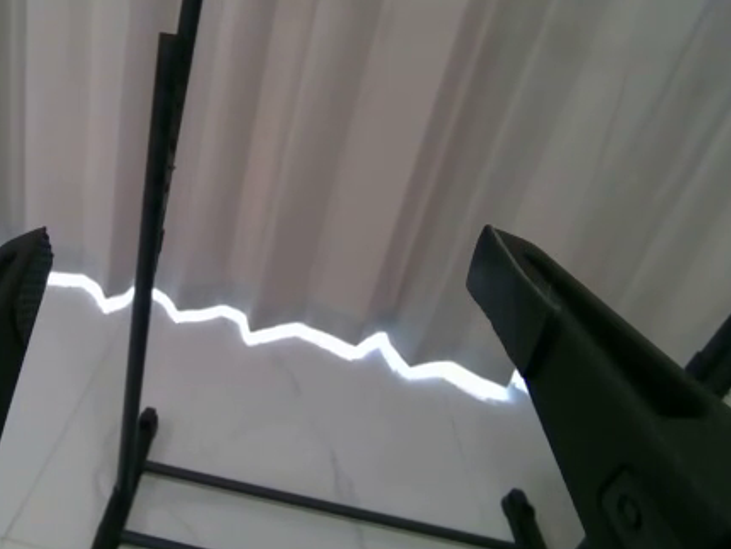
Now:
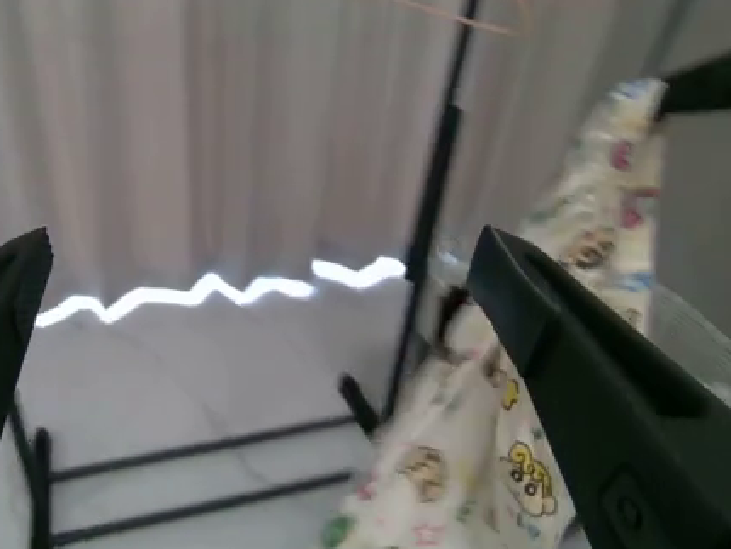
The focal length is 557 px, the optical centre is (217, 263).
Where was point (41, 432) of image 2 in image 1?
[150, 414]
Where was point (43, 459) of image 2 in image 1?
[144, 443]
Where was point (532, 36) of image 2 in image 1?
out of view
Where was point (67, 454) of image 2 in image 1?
[168, 449]
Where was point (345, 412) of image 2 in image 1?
[506, 537]
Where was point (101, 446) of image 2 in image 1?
[203, 452]
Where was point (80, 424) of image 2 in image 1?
[195, 424]
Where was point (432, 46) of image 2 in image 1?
out of view
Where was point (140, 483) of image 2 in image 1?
[232, 512]
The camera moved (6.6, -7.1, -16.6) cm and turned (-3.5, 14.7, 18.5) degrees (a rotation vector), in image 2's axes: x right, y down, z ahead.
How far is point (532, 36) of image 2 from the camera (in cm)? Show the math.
Same point in image 1: out of view, so can't triangulate
Estimated depth: about 121.5 cm
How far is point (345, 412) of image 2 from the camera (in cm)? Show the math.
Same point in image 1: (506, 537)
Lens distortion: small
Corrected for the turn = (506, 537) rotated by (3.5, -14.7, -18.5) degrees = (396, 400)
Parallax in x = 396 - 345 = 51 px
Pixels from centre = 396 - 217 = 179 px
Depth = (focal length * move right - pixels from centre * move ahead) / parallax = (557 * 6.6 - 179 * (-16.6)) / 51 = (3676.2 - (-2971.4)) / 51 = 6647.6 / 51 = 130.3 cm
